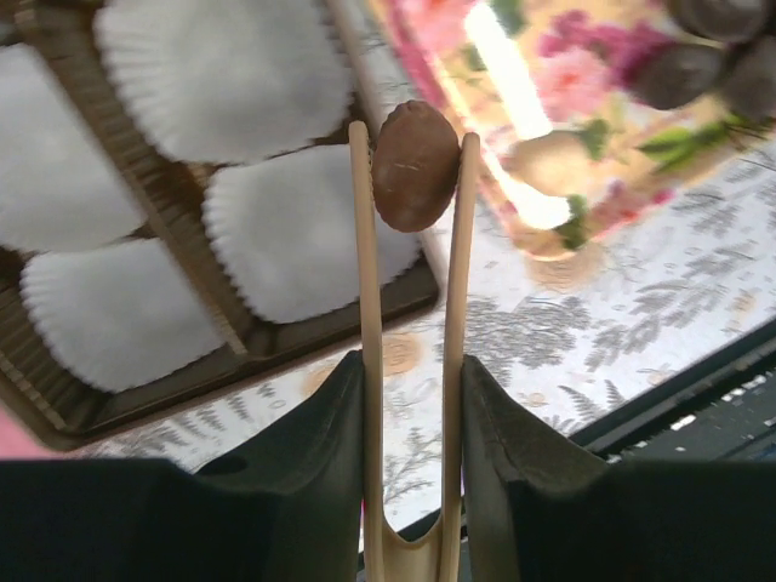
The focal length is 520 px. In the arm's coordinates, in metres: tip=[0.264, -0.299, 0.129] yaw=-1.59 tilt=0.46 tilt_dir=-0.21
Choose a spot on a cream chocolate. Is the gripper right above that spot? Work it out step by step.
Cream chocolate: at (766, 72)
Where the gripper would land: (398, 242)
Gap right in the picture ≈ 0.156 m
Gap up in the picture ≈ 0.075 m
Picture right, in the arm's axes = (cos(yaw), sin(yaw)) = (cos(-1.59), sin(-1.59)) = (-0.019, -1.000)
Picture up, in the arm's axes = (-sin(yaw), cos(yaw)) = (1.000, -0.019)
Move = gap right × picture right + gap up × picture up = 0.156 × (-0.019, -1.000) + 0.075 × (1.000, -0.019) = (0.072, -0.157) m
Target = tip + move = (0.264, -0.299) + (0.072, -0.157) = (0.336, -0.456) m
Length of the move = √(0.072² + (-0.157)²) = 0.173 m
Lined up (within 0.02 m)? 0.173 ≥ 0.02, so no
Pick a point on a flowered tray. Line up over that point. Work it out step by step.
Flowered tray: at (583, 41)
Where the gripper would land: (398, 242)
Gap right in the picture ≈ 0.081 m
Gap up in the picture ≈ 0.087 m
Picture right, in the arm's axes = (cos(yaw), sin(yaw)) = (cos(-1.59), sin(-1.59)) = (-0.019, -1.000)
Picture up, in the arm's axes = (-sin(yaw), cos(yaw)) = (1.000, -0.019)
Move = gap right × picture right + gap up × picture up = 0.081 × (-0.019, -1.000) + 0.087 × (1.000, -0.019) = (0.085, -0.083) m
Target = tip + move = (0.264, -0.299) + (0.085, -0.083) = (0.349, -0.382) m
Length of the move = √(0.085² + (-0.083)²) = 0.119 m
Lined up to begin with (within 0.02 m)? 0.119 ≥ 0.02, so no
